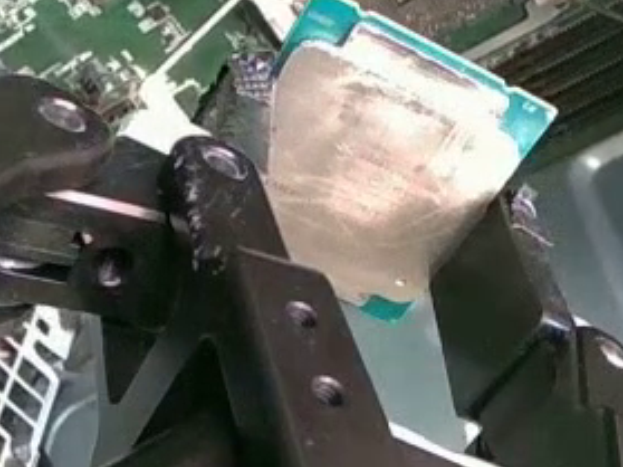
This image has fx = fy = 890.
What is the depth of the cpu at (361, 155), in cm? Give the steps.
Physical span: about 4.0 cm
Endpoints: (271, 107), (477, 218)
Apparent span = sqrt((477 - 271)^2 + (218 - 107)^2) = 234 px
Distance = focal length * physical span / apparent span = 890 * 4.0 / 234 = 15.2 cm
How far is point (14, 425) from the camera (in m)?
0.334
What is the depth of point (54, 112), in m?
0.104
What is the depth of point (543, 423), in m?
0.111
